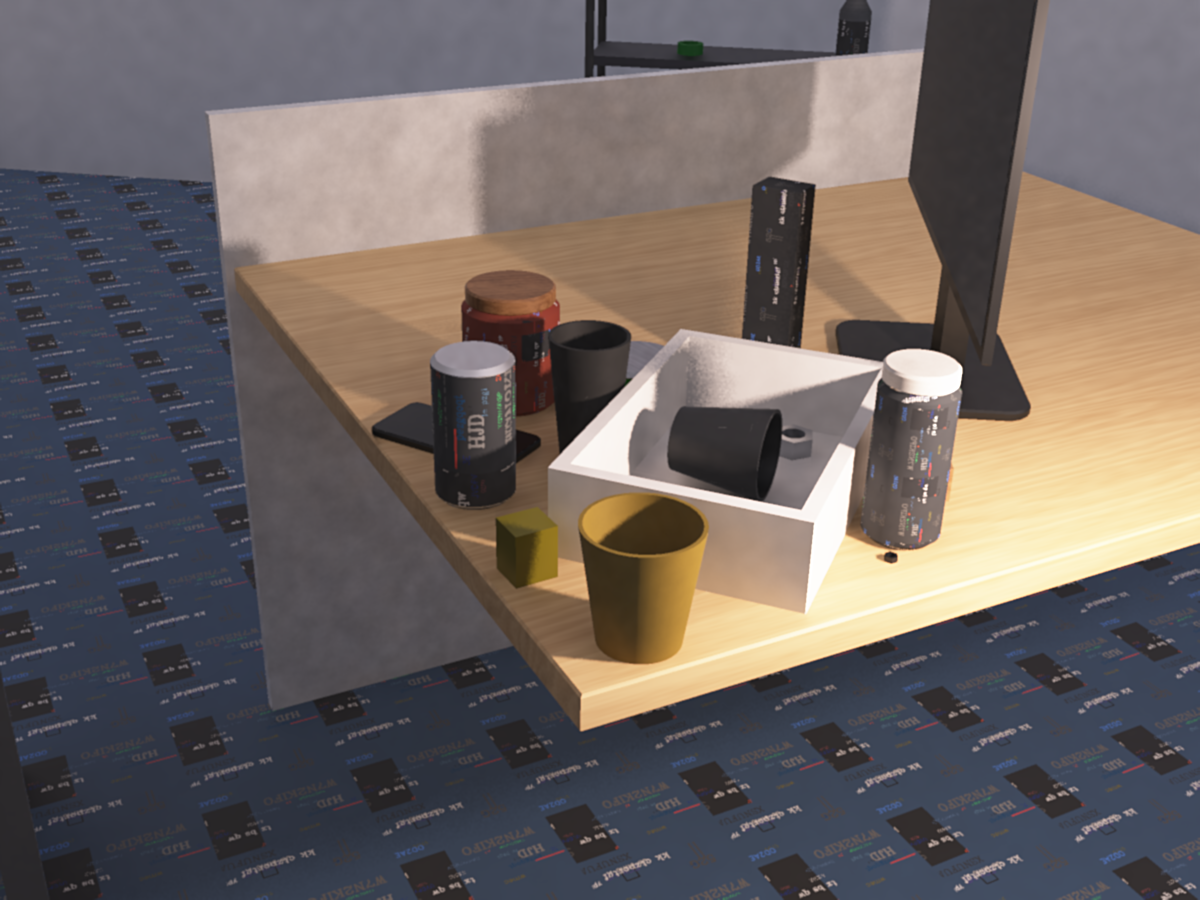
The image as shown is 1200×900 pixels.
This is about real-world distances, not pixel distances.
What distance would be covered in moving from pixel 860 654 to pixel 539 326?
100.7cm

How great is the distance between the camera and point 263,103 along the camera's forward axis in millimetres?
4032

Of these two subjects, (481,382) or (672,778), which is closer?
(481,382)

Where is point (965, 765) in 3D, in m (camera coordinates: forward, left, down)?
(1.818, -0.480, 0.414)

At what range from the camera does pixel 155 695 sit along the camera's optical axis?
75.49 inches

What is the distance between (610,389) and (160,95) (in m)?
3.353

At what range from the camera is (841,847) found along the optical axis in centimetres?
167.7

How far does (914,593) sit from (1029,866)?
805mm

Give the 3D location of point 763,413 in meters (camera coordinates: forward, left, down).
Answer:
(1.098, -0.130, -0.029)

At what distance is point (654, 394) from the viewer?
1183mm

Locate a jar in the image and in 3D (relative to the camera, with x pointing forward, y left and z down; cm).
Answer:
[517, 327], at (122.0, 7.3, -10.8)

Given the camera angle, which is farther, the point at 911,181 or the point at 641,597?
the point at 911,181

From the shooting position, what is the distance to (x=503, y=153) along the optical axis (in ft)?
5.604

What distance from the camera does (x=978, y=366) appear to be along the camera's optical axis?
4.483 feet

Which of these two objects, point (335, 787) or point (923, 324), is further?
point (335, 787)

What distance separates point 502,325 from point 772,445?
262 millimetres

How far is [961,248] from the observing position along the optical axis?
1.201 meters

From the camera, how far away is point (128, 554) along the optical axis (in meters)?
2.249
